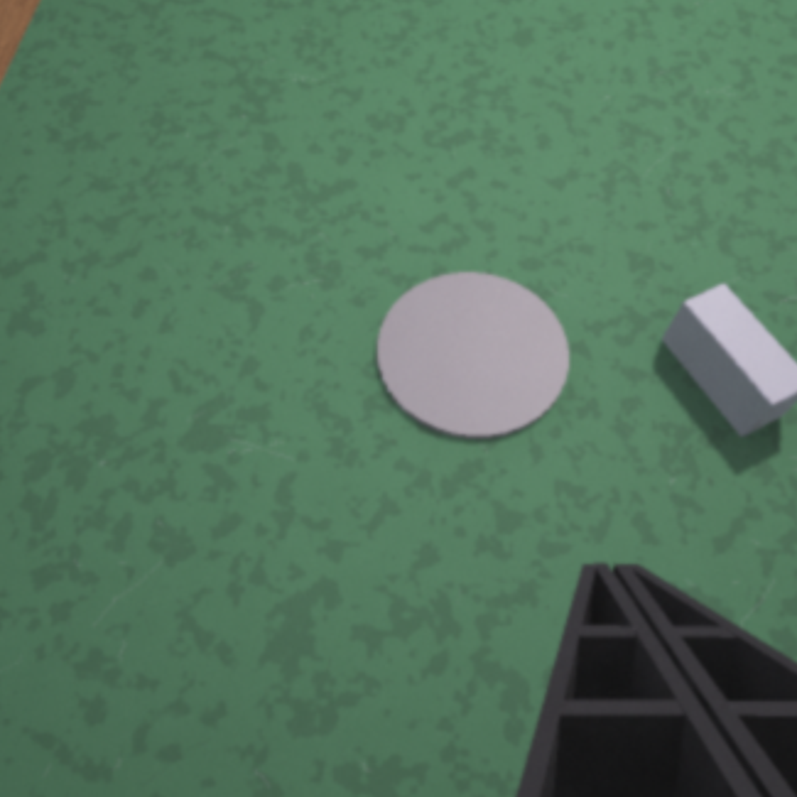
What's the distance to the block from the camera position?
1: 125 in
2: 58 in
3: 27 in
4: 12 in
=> 4
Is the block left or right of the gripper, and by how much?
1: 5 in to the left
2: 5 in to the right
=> 2
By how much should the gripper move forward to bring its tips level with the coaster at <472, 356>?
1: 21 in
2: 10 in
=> 2
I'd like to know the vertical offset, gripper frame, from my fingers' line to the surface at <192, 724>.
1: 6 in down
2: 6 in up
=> 1
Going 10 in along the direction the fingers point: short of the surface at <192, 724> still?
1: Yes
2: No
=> 2
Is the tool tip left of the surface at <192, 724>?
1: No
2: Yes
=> 1
